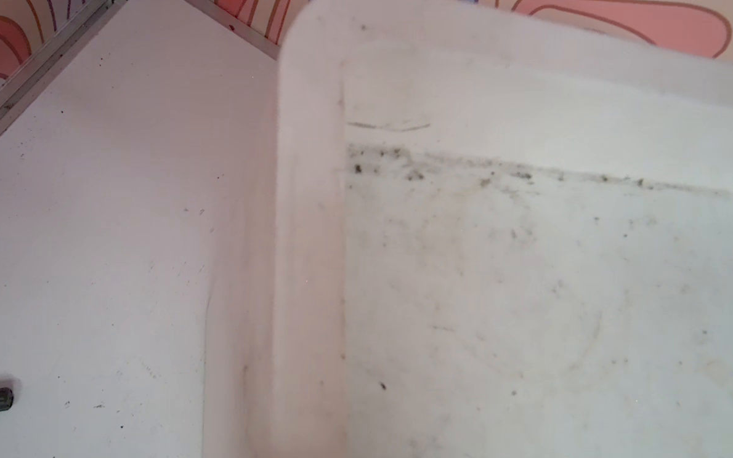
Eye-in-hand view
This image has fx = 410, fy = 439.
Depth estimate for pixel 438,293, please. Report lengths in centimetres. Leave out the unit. 12.6
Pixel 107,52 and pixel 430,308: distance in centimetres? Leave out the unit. 40.1
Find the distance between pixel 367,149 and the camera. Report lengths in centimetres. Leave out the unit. 13.2
